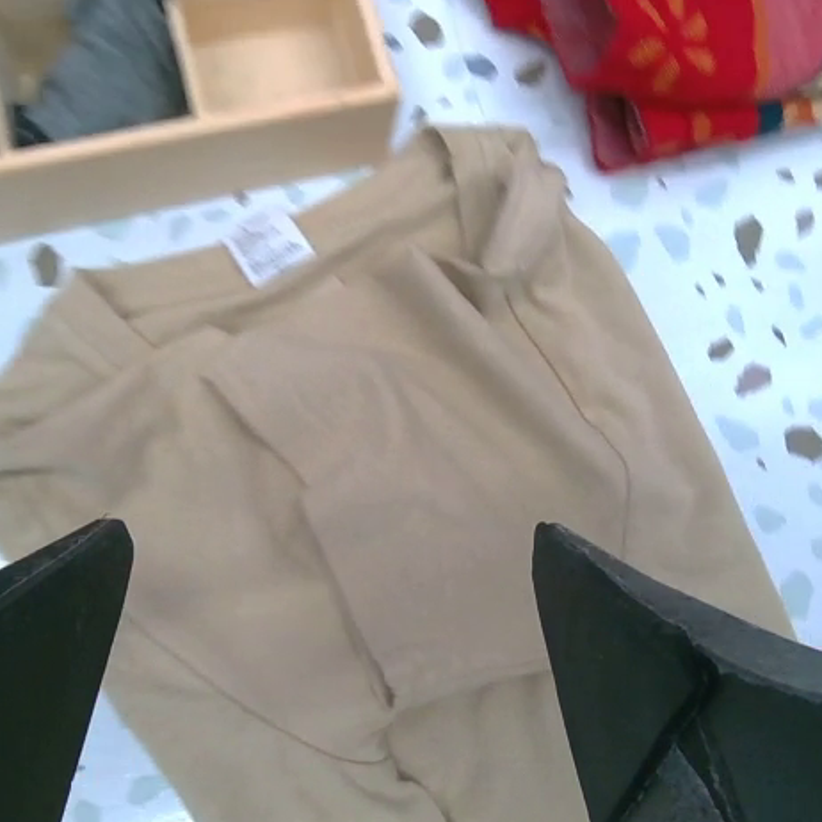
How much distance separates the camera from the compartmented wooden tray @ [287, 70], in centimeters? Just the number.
32.7
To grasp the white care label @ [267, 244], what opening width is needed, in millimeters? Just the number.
32
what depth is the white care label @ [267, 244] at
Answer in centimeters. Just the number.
30.9
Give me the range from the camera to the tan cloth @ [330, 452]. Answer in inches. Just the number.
11.6
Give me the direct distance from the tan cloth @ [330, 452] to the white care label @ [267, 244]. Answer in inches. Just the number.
3.8
